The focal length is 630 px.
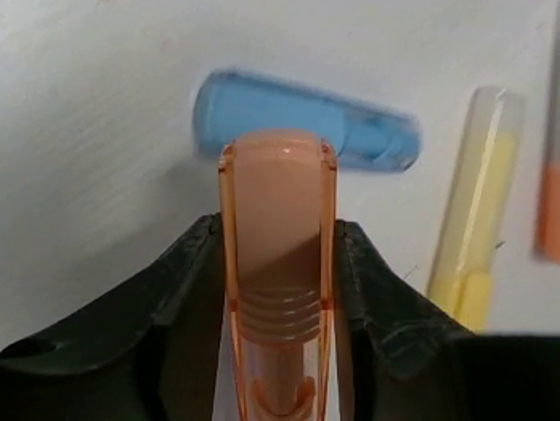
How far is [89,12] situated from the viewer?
0.575ft

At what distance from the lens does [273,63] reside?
0.672 feet

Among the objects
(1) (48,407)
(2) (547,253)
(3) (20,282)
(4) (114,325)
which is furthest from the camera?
(2) (547,253)

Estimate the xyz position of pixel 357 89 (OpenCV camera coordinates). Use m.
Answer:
(0.028, -0.043, 0.222)

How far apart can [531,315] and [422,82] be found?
125 millimetres

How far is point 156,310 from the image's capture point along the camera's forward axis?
92 mm

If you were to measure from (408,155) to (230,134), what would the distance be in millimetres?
73

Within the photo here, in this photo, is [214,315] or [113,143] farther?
[113,143]

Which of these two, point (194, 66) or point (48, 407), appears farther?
point (194, 66)

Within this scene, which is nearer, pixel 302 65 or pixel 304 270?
pixel 304 270

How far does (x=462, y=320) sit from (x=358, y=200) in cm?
6.5

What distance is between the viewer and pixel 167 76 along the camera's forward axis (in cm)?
18.9

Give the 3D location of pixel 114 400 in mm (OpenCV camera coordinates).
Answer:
(-17, 19, 66)

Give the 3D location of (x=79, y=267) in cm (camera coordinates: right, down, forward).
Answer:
(-5.8, 1.6, 18.6)

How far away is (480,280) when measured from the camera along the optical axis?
0.812ft

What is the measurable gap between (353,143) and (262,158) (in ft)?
0.267

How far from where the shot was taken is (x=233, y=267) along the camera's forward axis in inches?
5.76

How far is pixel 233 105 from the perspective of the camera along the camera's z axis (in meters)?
0.190

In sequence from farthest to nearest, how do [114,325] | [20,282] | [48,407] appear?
[20,282] > [114,325] > [48,407]

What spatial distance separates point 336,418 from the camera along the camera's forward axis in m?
0.241

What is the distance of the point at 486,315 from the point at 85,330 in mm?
224

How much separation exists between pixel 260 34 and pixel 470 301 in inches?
5.15

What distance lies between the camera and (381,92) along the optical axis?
0.747 ft
